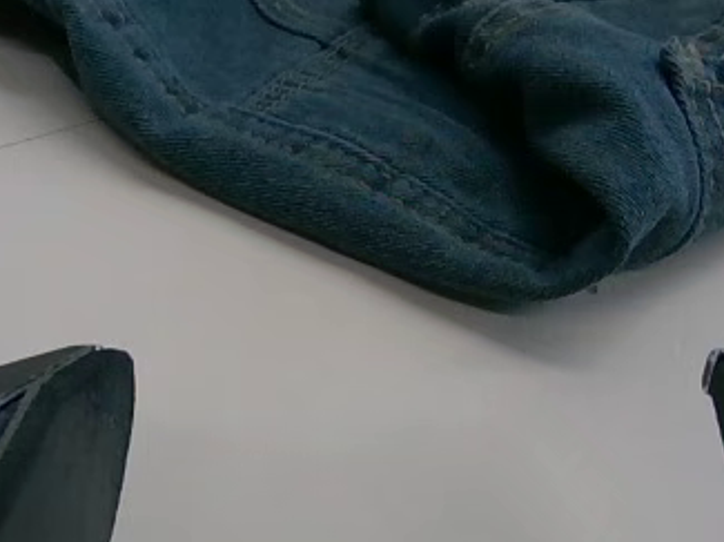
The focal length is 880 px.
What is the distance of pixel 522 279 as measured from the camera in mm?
186

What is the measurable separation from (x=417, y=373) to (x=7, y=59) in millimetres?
158

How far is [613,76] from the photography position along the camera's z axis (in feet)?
0.67

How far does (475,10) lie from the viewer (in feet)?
0.80

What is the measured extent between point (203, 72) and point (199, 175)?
36 millimetres

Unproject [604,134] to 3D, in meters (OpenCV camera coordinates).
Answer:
(0.053, -0.029, 0.197)

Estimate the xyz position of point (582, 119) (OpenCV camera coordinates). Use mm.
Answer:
(49, -33, 202)

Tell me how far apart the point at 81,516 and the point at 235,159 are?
0.454 feet

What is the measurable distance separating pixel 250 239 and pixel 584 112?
80 millimetres

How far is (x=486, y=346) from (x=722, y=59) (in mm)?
100

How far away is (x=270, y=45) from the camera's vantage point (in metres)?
0.25

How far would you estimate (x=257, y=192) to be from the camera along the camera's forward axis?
0.669ft

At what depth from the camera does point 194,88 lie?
0.23 m

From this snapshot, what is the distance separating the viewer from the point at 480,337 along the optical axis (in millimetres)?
183

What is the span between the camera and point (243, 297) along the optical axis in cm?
18.6

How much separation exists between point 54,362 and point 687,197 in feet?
0.50

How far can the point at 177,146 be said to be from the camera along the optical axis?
0.21 metres

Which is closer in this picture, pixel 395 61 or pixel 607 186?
pixel 607 186

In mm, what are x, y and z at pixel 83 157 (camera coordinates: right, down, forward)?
(-69, -28, 218)
